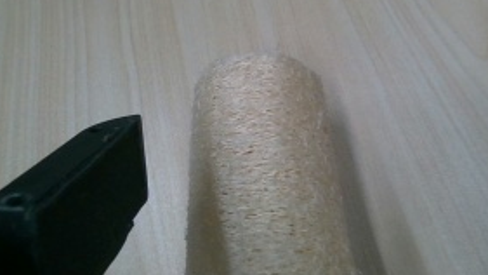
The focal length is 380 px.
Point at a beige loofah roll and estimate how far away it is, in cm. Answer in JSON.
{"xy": [268, 261], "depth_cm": 8.9}
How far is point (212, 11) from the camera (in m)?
0.188
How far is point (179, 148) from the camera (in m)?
0.156
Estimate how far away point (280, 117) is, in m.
0.107
